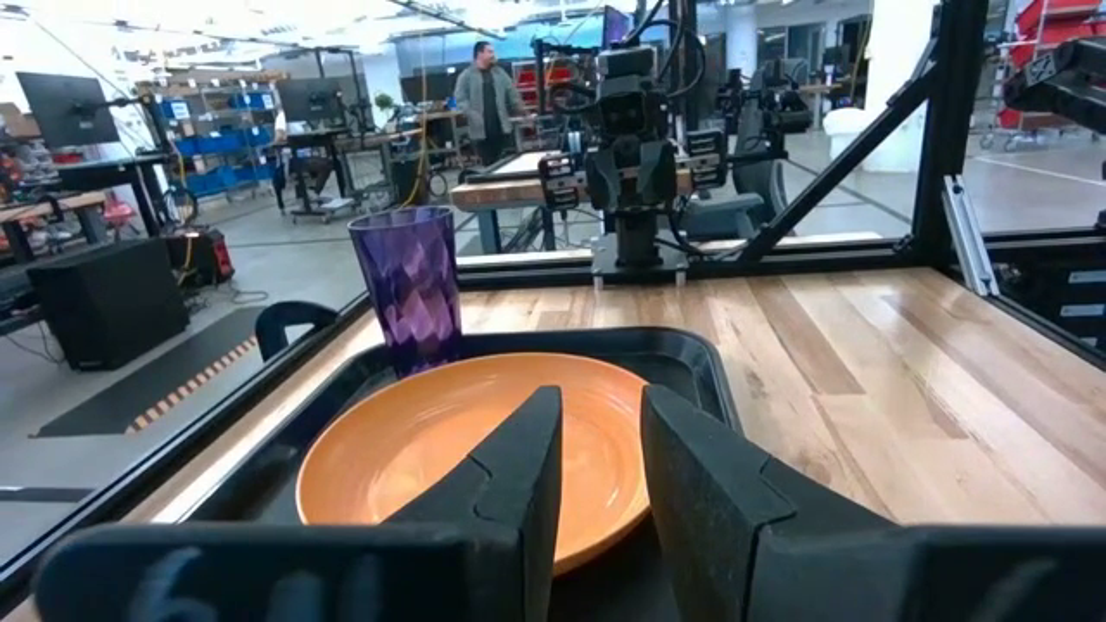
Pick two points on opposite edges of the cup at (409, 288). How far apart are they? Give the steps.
Real size ≈ 7.8 cm
Opposite edges: (372, 300), (456, 274)
Apparent size = sqrt((456 - 372)^2 + (300 - 274)^2) = 88 px
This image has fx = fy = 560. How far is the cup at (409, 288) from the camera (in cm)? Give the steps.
Distance from the camera = focal length * real size / apparent size = 560 * 7.8 / 88 = 49.6 cm
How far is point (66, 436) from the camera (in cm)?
229.4
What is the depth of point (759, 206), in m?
1.990
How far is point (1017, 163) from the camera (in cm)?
452.0
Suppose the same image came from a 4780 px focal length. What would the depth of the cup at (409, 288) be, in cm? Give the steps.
Distance from the camera = focal length * real size / apparent size = 4780 * 7.8 / 88 = 423.7 cm
